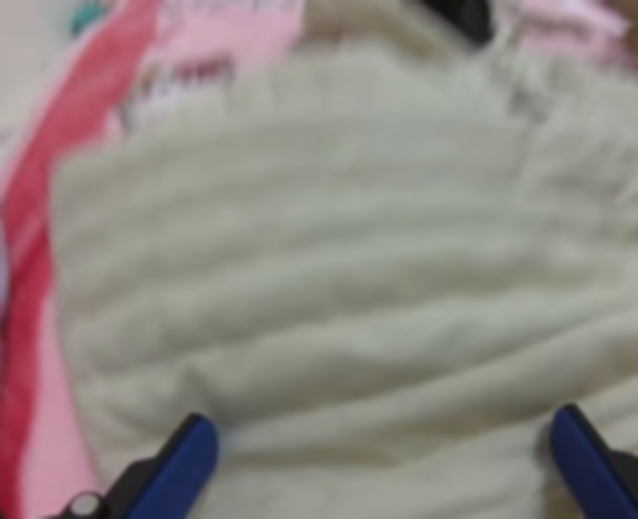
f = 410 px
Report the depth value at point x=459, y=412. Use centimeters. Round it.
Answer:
11
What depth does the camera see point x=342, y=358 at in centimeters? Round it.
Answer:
12
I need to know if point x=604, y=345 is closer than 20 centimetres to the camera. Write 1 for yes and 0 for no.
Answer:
1
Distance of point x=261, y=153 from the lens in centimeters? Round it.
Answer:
16
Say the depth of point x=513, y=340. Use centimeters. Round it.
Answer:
12
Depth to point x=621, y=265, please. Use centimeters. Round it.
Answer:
14
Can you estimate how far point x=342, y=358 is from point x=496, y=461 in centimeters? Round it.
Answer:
5
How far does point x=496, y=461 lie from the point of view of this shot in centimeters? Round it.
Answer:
10
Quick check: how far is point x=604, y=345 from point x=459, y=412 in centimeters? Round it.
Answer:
6
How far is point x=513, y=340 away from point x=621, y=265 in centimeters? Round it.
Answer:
7
